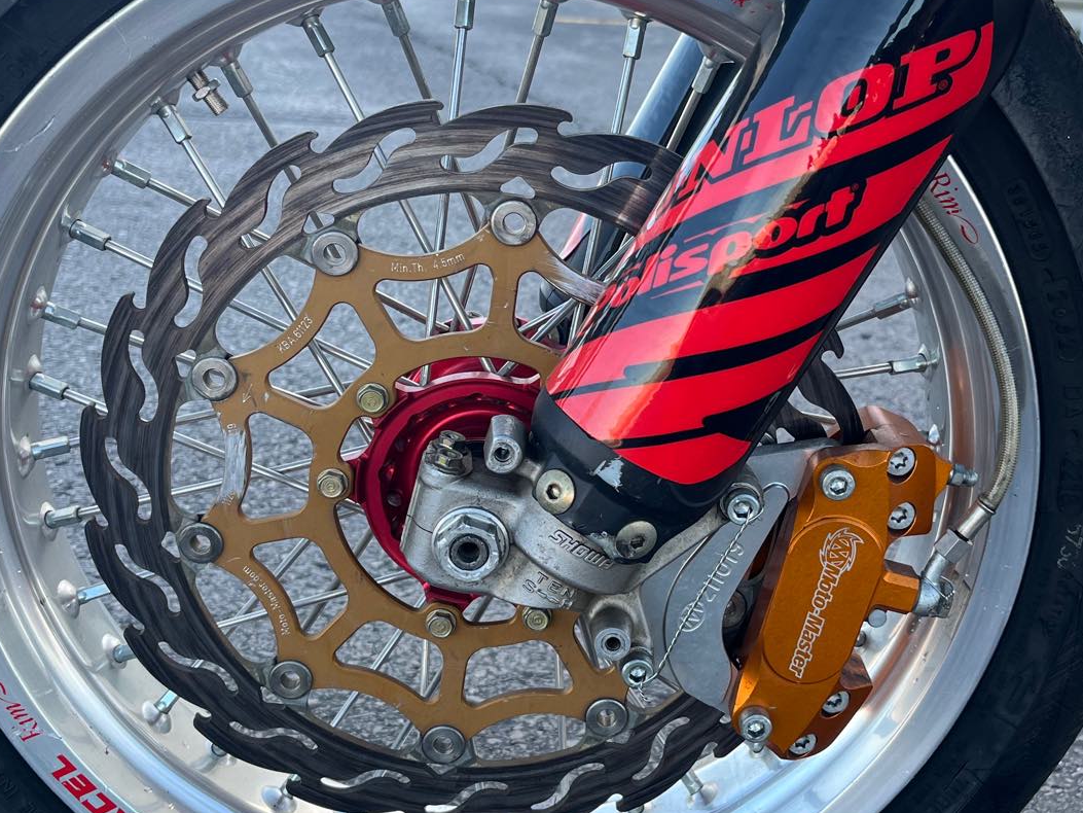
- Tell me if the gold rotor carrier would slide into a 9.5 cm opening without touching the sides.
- no
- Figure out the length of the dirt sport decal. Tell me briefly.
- A ruler laid along the dirt sport decal would read about 22.0 cm.
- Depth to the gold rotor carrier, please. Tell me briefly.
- In this image, the depth of the gold rotor carrier is roughly 89.6 cm.
